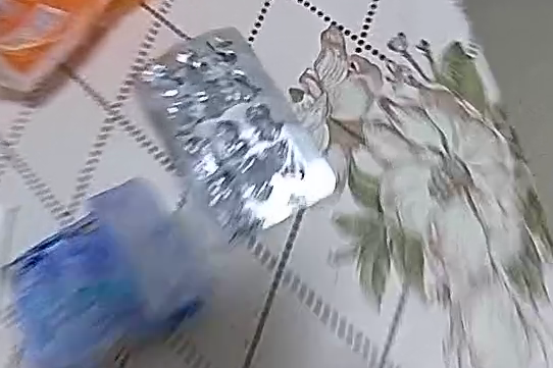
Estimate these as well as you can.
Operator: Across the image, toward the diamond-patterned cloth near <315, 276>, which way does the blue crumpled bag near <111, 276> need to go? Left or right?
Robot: Right.
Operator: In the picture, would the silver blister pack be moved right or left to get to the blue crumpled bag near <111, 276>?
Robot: Left.
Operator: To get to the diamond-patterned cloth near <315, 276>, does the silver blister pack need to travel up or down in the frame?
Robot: Down.
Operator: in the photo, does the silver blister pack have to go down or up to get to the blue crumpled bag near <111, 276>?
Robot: Down.
